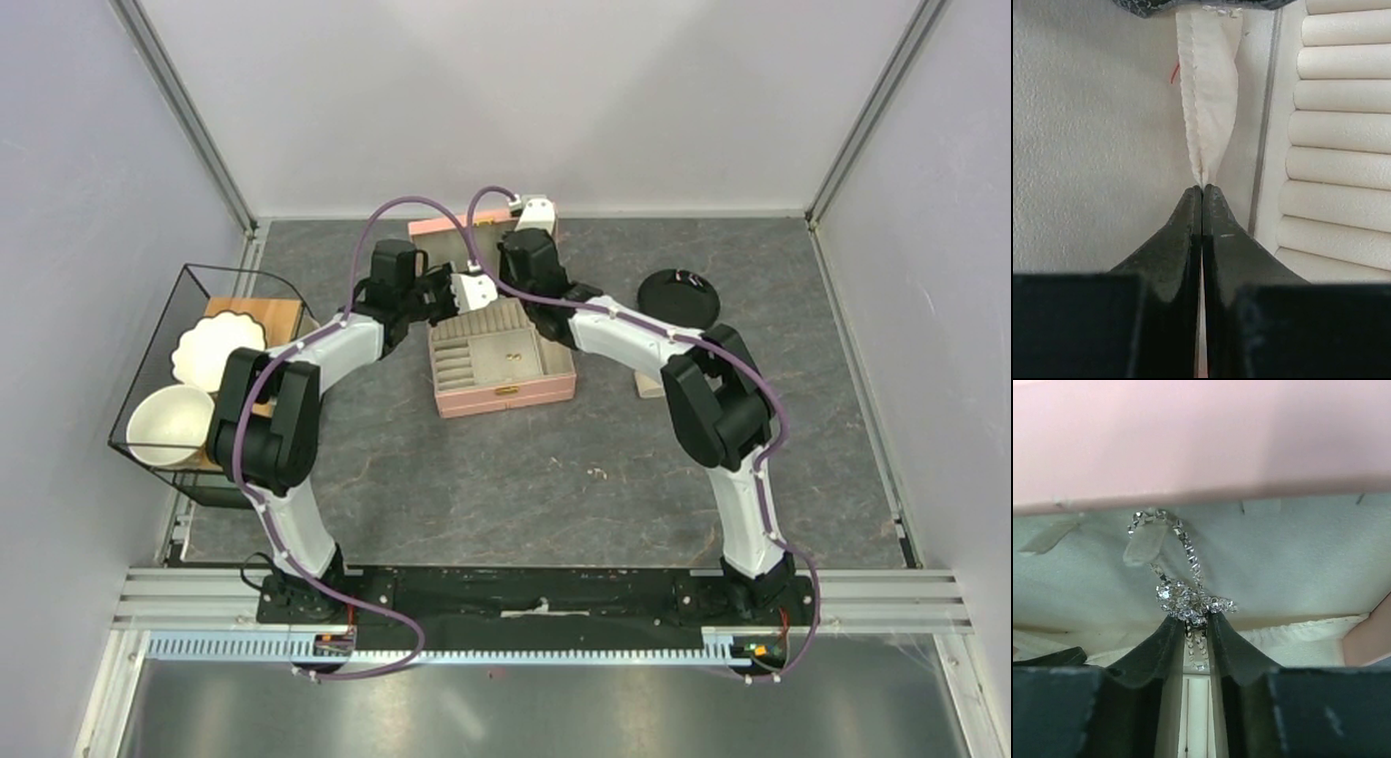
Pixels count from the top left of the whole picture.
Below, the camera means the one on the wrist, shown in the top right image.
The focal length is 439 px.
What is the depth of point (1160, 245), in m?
0.094
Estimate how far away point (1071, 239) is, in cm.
13.9
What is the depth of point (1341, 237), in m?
0.161
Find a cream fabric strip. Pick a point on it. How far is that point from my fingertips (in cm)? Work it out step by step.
Where the fingertips would meet: at (1204, 197), depth ≈ 14.9 cm
Cream fabric strip: at (1208, 92), depth ≈ 15.6 cm
Forward = object depth - fingertip depth = 15.6 - 14.9 = 0.7 cm
Right of the fingertips ≈ 0.1 cm
Down from the fingertips ≈ -3.7 cm
Straight-line distance = √(forward² + right² + down²) = √(0.7² + 0.1² + (-3.7)²) = 3.8 cm
